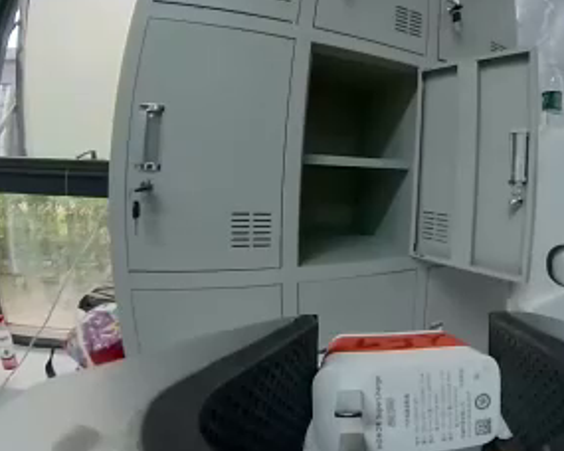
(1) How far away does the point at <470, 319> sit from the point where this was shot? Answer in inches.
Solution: 25.6
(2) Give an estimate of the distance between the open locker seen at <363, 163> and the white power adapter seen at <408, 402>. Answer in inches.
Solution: 22.2
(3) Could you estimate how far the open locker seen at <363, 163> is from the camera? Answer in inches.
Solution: 23.2
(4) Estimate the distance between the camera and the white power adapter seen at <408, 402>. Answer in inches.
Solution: 2.8
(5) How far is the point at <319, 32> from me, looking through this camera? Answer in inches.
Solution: 18.9
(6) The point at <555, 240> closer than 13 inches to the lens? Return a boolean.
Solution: False
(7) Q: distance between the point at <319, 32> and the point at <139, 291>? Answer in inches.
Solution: 21.4
